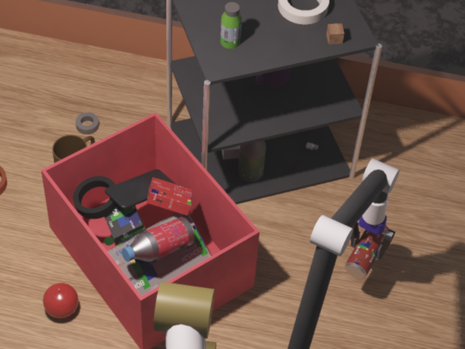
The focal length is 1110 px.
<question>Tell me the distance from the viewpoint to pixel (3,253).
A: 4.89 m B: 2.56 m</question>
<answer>B: 2.56 m</answer>
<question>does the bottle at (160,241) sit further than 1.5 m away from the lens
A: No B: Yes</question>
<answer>B: Yes</answer>
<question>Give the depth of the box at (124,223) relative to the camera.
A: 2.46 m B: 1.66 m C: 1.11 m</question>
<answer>A: 2.46 m</answer>
